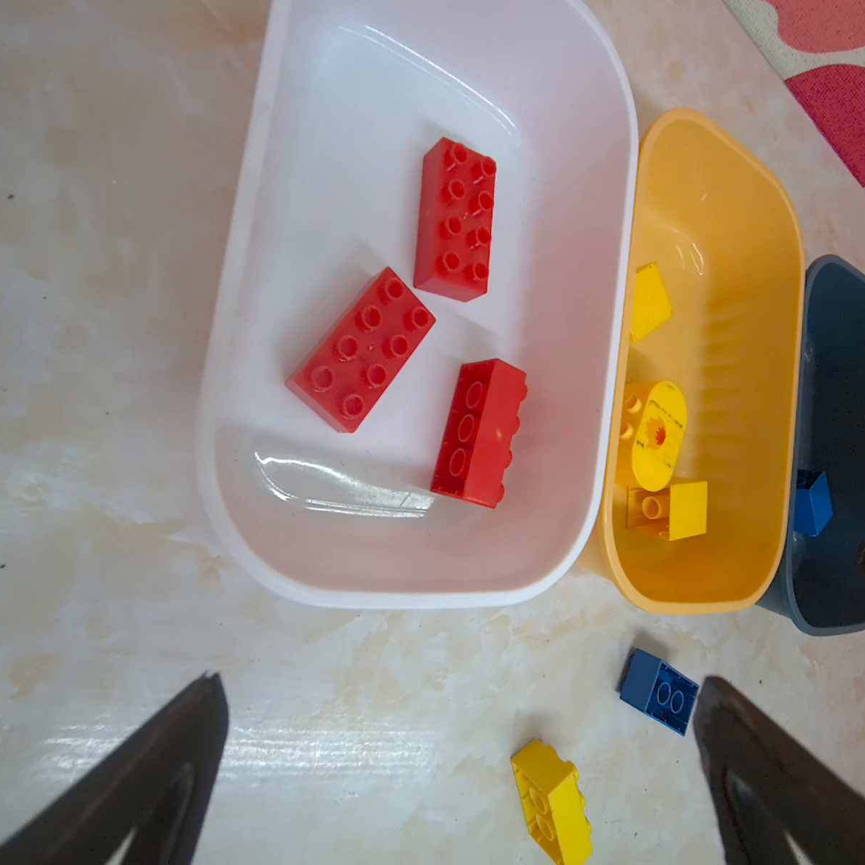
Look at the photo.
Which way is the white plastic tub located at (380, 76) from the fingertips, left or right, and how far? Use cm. left by 3.5
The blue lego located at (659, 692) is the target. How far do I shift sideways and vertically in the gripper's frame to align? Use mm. right by 128 and down by 190
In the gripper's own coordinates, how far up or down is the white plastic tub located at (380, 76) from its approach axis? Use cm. up by 12.3
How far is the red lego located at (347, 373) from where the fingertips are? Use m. 0.138
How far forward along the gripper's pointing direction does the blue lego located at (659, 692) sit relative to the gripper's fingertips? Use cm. 13.9
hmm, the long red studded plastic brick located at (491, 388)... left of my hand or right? right
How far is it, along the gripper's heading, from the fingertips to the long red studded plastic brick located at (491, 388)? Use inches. 5.8
